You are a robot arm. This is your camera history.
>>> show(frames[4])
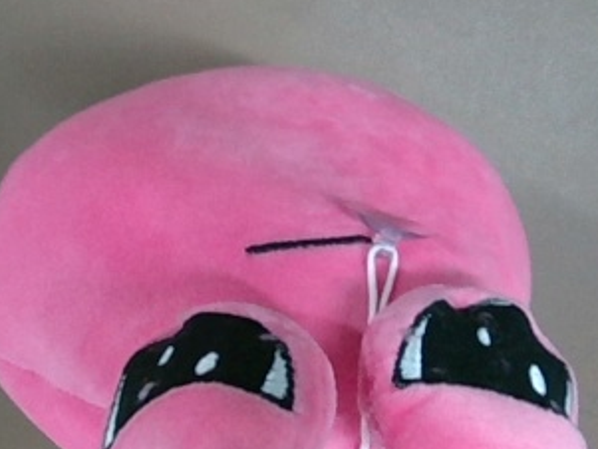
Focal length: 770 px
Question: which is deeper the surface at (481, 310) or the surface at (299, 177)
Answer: the surface at (299, 177)

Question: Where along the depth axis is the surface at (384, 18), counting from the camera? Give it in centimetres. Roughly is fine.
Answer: Around 41 centimeters.

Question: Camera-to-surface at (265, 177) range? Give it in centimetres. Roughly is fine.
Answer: About 22 centimeters.

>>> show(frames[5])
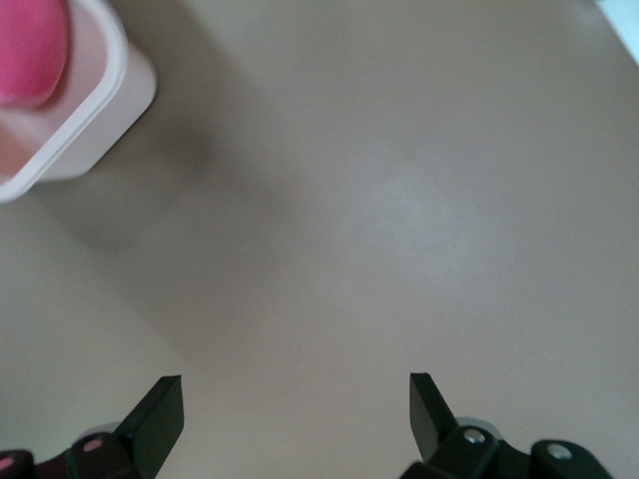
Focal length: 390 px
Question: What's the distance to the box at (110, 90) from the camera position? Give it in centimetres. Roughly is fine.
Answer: That's 36 centimeters.

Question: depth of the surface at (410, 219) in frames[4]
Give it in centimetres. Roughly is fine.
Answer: Maybe 21 centimeters.

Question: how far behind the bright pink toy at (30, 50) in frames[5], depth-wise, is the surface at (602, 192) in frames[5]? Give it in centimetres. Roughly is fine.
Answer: Around 7 centimeters deeper.

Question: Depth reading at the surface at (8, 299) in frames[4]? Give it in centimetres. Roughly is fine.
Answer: Depth: 23 centimeters.

